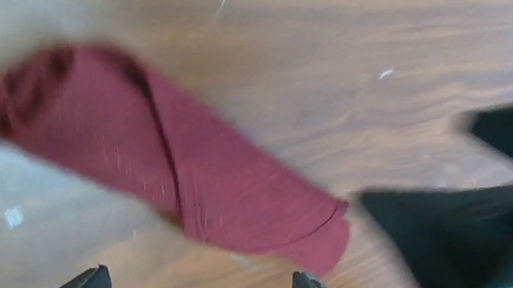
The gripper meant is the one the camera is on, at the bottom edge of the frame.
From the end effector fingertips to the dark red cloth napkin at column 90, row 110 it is 0.086 metres.
